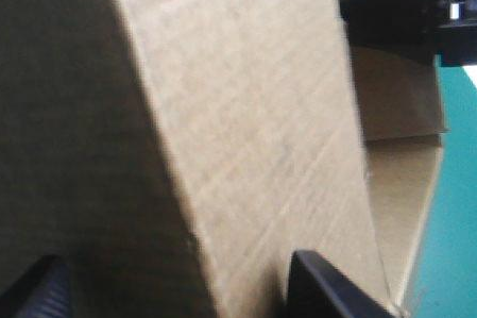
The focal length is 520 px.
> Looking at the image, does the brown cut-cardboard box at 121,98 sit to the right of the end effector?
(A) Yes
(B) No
B
